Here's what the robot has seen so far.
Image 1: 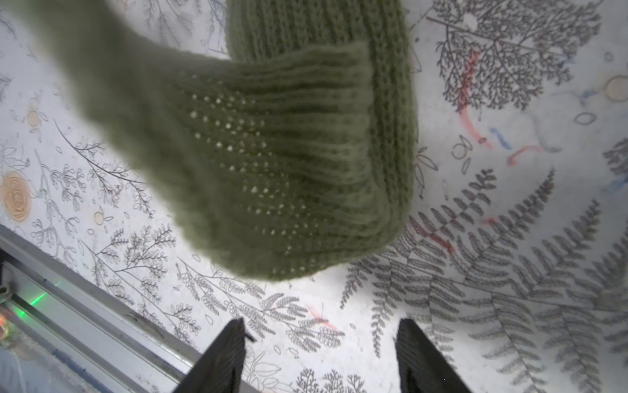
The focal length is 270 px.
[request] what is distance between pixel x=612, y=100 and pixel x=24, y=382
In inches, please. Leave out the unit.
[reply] 17.2
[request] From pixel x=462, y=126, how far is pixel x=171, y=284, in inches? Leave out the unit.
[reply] 7.6
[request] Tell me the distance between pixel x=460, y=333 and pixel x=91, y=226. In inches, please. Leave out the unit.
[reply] 9.7
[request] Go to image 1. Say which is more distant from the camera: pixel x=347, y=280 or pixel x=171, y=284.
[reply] pixel x=171, y=284
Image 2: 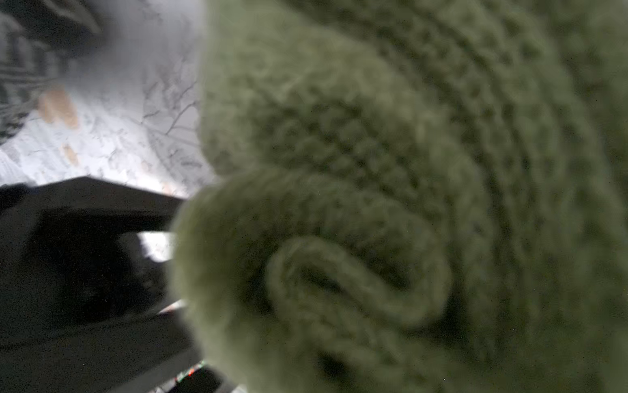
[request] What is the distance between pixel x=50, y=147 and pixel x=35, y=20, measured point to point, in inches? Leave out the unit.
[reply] 7.6
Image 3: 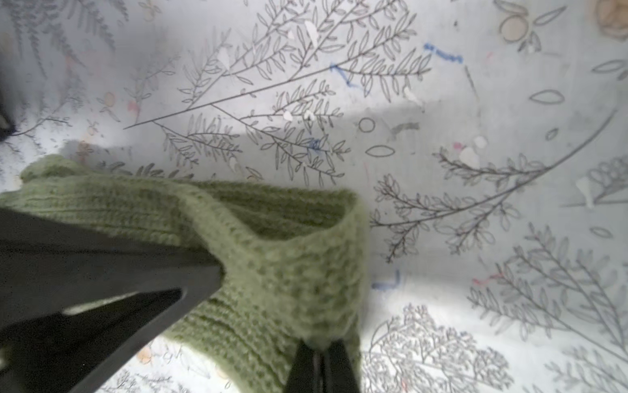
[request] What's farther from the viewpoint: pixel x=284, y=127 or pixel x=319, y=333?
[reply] pixel x=284, y=127
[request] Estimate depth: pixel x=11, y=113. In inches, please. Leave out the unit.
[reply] 8.2
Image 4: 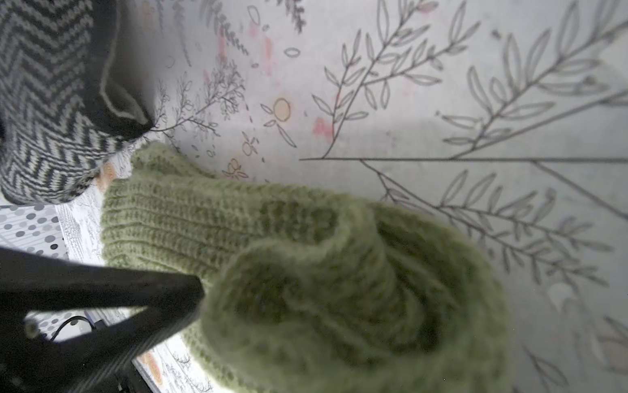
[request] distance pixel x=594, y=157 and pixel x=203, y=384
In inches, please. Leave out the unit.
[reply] 10.8
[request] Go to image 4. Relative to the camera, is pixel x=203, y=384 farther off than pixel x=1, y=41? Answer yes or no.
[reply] yes
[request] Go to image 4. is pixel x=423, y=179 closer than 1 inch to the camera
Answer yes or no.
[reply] no
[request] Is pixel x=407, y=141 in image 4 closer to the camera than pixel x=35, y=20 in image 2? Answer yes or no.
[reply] yes
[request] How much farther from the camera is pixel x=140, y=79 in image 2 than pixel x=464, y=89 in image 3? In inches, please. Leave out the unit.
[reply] 1.7
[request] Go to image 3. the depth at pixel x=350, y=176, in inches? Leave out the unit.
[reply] 4.6
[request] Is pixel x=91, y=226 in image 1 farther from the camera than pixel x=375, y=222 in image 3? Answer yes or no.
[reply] yes
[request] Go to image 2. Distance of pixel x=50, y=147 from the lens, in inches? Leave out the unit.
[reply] 9.9
